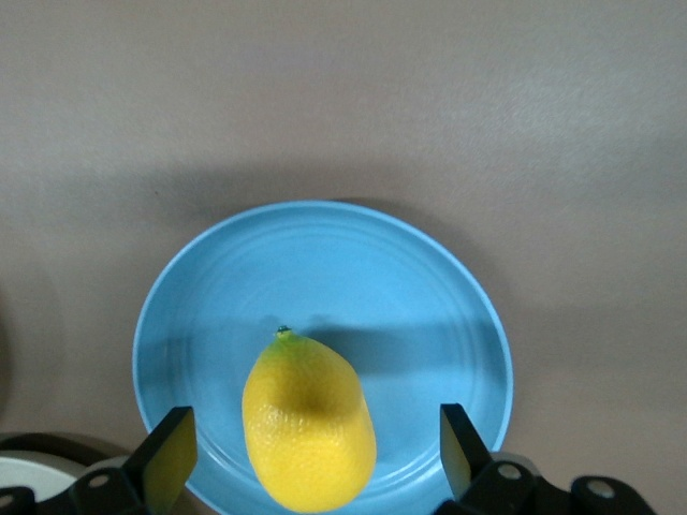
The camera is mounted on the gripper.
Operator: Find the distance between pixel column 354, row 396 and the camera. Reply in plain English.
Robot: The camera sees pixel column 354, row 396 at a depth of 19.8 cm.
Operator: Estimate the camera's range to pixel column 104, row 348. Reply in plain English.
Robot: Looking through the camera, pixel column 104, row 348 is about 25.1 cm away.
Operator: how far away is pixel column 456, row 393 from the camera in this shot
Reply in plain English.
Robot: The distance from the camera to pixel column 456, row 393 is 22.6 cm.
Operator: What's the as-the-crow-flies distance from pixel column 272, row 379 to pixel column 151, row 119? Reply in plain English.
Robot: In the real scene, pixel column 272, row 379 and pixel column 151, row 119 are separated by 14.9 cm, point to point.
